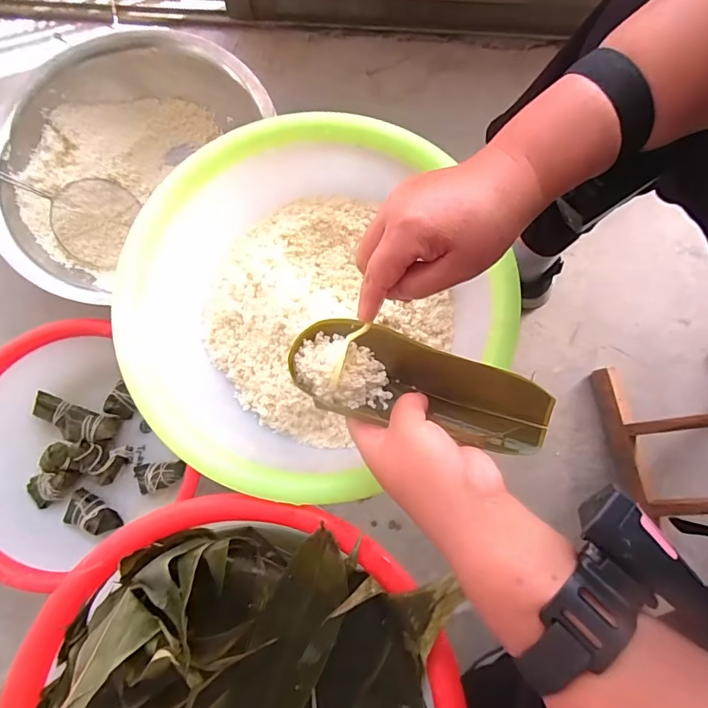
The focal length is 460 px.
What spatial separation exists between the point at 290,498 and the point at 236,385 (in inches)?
6.62

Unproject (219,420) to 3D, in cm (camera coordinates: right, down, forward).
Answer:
(-13.2, 6.6, 45.1)

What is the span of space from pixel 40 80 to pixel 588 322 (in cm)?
94.9

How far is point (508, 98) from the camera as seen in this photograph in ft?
2.339

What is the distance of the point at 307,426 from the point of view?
0.483 meters

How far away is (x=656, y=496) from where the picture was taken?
0.700 metres

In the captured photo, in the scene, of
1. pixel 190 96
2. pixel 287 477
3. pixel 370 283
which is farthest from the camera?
pixel 190 96

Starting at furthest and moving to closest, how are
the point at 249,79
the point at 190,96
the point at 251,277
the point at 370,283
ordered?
the point at 190,96
the point at 249,79
the point at 251,277
the point at 370,283

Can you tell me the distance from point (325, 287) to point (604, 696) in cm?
40.8

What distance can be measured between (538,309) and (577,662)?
2.011 ft

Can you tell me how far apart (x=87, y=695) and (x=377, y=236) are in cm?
35.3

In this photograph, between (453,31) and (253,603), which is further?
(453,31)

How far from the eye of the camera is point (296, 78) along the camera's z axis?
2.817ft

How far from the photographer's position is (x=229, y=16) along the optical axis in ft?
2.713

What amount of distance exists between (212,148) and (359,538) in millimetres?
383

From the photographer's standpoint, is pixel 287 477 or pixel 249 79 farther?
pixel 249 79

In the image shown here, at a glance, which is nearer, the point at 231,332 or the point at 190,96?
the point at 231,332

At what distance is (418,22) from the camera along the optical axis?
0.782 meters

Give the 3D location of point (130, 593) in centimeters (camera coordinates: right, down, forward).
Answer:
(-17.4, 18.7, 36.0)

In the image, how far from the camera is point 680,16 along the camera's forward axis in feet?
0.840

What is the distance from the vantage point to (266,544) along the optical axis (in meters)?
0.434

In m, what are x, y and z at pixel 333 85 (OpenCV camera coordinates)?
(-0.039, -0.511, 0.862)

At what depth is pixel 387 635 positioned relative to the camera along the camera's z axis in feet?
1.363
